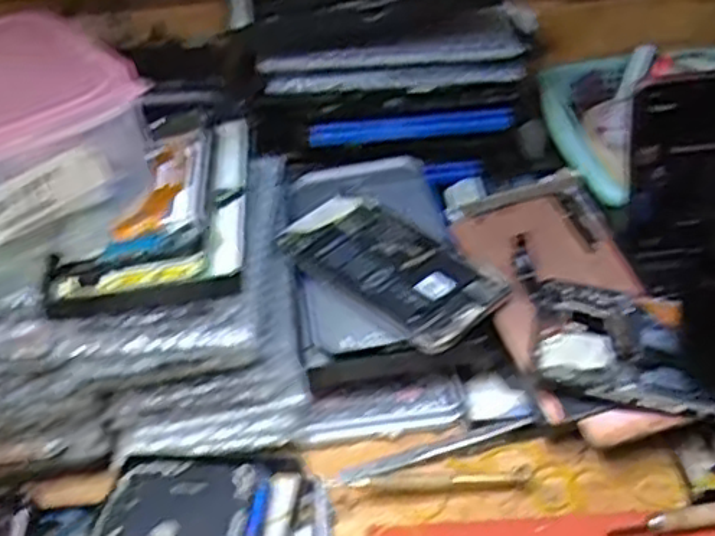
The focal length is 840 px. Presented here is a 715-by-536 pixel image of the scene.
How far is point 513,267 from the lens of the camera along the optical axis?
0.480 meters

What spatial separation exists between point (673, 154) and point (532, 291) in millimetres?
118

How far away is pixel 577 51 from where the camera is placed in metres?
0.660

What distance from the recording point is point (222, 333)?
414 millimetres

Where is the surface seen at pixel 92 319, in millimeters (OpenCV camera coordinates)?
(-126, 24, 405)

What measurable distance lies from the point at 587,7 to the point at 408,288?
29.7 cm

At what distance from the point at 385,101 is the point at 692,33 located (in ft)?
0.819

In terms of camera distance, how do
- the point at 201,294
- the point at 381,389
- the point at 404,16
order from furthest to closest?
the point at 404,16 → the point at 381,389 → the point at 201,294

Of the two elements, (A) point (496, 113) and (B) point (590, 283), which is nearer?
(B) point (590, 283)

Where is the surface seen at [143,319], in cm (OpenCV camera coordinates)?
(-10.3, 2.5, 40.8)

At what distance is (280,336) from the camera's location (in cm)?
46.3

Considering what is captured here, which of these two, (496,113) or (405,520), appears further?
(496,113)

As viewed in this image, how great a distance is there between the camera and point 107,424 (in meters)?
0.460

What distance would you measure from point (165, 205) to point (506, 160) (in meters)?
0.286

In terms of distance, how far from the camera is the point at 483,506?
436mm

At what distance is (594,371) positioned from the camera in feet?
1.426

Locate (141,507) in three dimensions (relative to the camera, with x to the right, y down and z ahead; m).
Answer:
(-0.105, 0.117, 0.413)

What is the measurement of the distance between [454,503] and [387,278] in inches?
5.27

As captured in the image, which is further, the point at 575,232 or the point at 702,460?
the point at 575,232

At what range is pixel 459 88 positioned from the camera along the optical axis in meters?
0.564

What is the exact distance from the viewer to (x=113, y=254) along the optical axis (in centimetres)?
41.3

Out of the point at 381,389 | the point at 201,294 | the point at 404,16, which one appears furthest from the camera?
the point at 404,16
